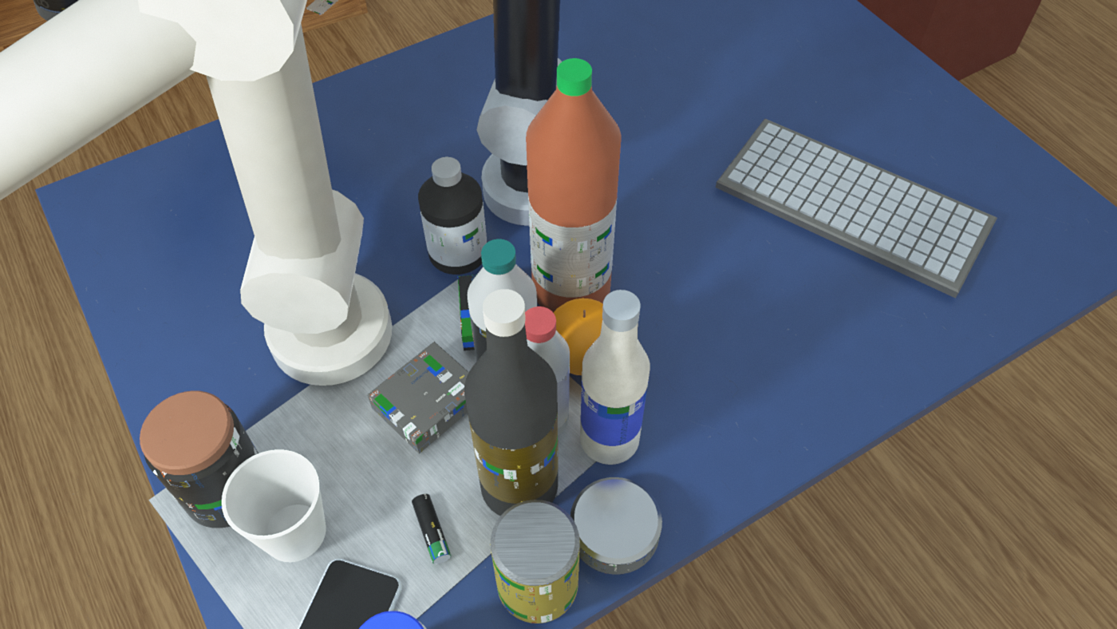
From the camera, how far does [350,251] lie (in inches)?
35.33

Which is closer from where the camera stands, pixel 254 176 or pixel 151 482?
pixel 254 176

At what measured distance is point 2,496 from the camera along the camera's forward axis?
69.22 inches

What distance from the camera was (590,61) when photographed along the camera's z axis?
1272mm

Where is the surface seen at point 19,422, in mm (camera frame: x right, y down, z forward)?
(-1061, 213, 1848)

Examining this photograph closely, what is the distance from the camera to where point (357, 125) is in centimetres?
120.4

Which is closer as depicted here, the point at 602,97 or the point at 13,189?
the point at 13,189

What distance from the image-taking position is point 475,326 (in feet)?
2.896

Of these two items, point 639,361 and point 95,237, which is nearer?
point 639,361

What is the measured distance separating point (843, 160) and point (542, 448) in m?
0.587

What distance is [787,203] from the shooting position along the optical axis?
1104 millimetres

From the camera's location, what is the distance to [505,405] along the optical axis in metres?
0.731

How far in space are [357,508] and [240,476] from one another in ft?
0.397

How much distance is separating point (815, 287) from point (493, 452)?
46.1 centimetres

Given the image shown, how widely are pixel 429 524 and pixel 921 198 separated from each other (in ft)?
2.249

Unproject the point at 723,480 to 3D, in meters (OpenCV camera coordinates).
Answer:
(0.162, 0.163, 0.921)

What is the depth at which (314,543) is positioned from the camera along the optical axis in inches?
33.97
